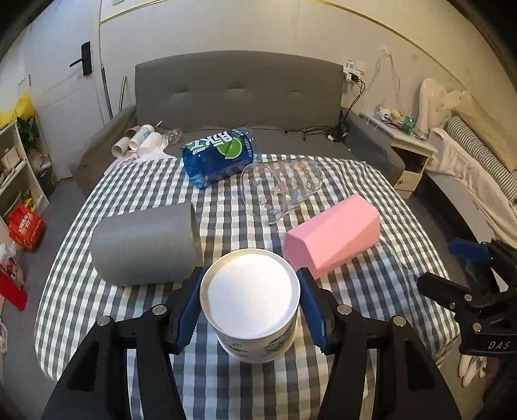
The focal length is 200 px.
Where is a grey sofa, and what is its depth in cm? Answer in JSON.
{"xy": [239, 96], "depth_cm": 86.4}
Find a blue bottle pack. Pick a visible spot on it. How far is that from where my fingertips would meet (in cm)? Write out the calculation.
Where the fingertips would meet: pixel (250, 273), depth ≈ 13.1 cm
Blue bottle pack: pixel (219, 155), depth ≈ 25.5 cm
Ahead = object depth - fingertip depth = 25.5 - 13.1 = 12.4 cm
Right of the fingertips ≈ -4.2 cm
Down from the fingertips ≈ -12.4 cm
Straight-line distance = √(ahead² + right² + down²) = √(12.4² + (-4.2)² + (-12.4)²) = 18.0 cm
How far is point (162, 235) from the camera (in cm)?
14.0
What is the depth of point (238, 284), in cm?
10.0
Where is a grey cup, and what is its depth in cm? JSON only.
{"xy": [145, 245], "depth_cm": 13.7}
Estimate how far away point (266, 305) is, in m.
0.092
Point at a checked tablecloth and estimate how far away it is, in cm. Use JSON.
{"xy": [242, 212], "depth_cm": 25.2}
